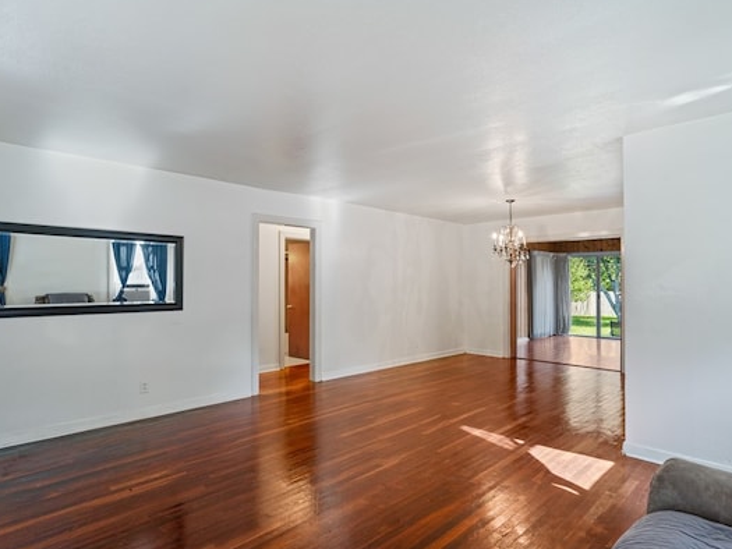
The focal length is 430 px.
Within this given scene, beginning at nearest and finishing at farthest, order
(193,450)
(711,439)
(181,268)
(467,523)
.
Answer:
(467,523), (711,439), (193,450), (181,268)

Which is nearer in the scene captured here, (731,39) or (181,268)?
(731,39)

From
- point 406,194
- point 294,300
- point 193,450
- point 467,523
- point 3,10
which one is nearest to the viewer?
point 3,10

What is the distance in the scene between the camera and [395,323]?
717 centimetres

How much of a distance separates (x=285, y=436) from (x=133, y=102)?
9.52ft

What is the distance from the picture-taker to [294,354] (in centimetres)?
798

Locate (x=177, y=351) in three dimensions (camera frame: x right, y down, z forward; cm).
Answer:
(-205, 84, 478)

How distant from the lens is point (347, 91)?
2691 millimetres

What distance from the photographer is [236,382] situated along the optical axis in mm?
5231

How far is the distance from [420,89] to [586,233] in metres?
5.41

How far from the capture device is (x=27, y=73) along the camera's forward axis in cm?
252

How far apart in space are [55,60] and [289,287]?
18.2 feet

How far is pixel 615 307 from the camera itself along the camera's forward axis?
36.5 ft

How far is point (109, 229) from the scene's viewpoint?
436cm

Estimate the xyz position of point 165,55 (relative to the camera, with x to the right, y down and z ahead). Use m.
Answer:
(-1.05, -1.15, 2.31)

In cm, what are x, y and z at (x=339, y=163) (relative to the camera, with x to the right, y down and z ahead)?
(-26, -110, 430)

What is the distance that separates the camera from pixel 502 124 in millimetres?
3239

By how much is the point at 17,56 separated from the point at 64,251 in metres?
2.28

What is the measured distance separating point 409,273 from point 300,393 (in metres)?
2.96

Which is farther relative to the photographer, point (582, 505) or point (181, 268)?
point (181, 268)

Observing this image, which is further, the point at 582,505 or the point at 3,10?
the point at 582,505

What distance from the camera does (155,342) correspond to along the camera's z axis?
4.62 m

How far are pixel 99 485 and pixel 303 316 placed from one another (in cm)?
478
